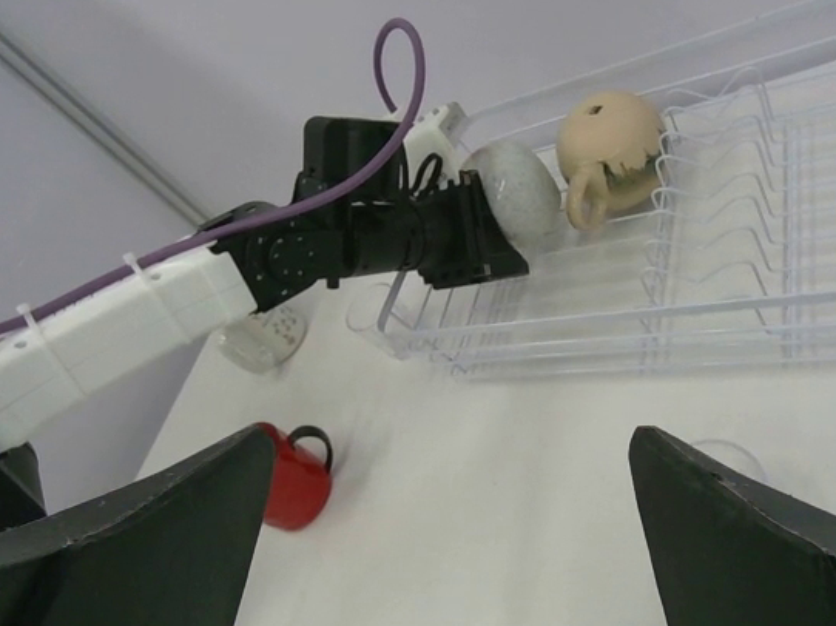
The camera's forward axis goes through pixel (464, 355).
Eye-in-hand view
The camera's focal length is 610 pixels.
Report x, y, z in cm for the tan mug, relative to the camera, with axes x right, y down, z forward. (13.0, -19.7, 53.8)
